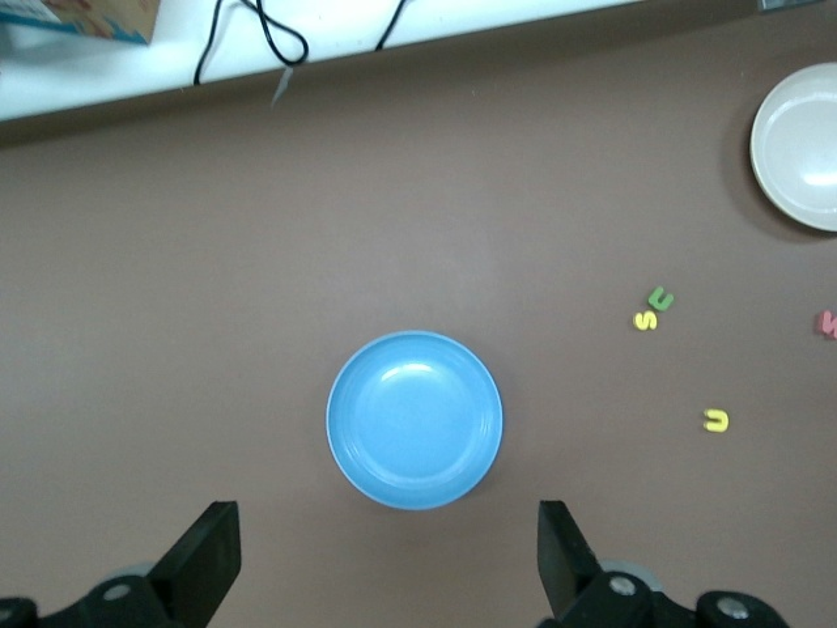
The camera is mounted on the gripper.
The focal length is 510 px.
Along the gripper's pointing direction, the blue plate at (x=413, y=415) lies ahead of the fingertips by 415 millimeters.
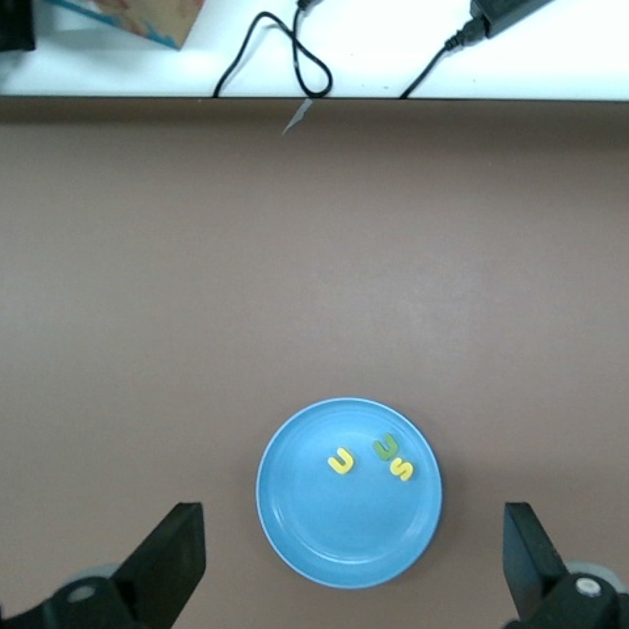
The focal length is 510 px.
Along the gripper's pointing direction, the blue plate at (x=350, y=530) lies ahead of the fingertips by 368 millimeters.
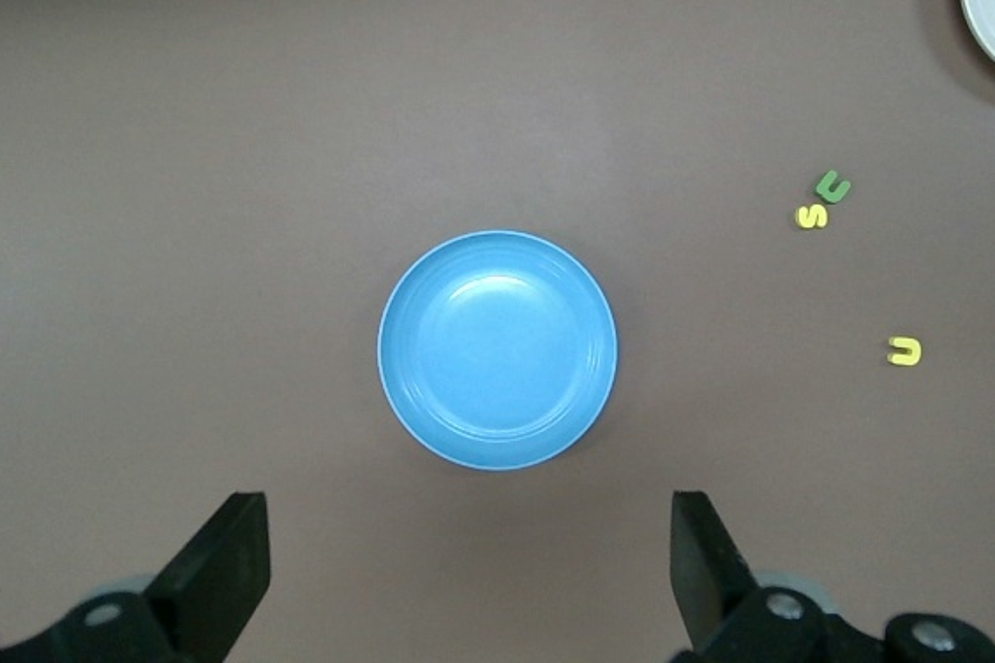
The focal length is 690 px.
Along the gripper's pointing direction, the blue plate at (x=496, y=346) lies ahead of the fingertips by 414 millimeters.
